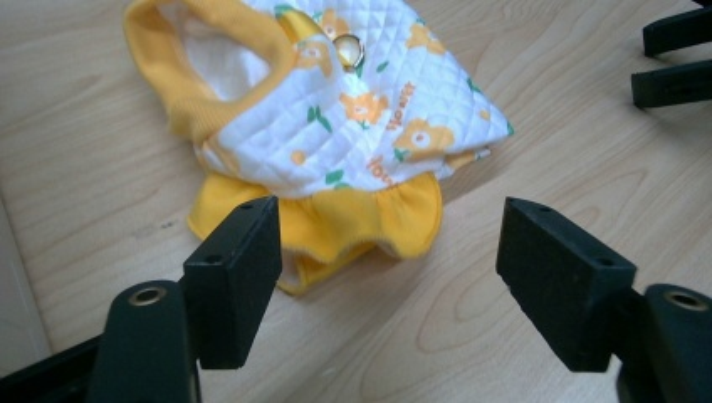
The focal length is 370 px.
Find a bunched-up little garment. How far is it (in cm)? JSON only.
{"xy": [329, 133], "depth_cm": 16.4}
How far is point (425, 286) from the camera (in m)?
0.162
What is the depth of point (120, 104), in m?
0.201
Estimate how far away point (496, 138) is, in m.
0.183
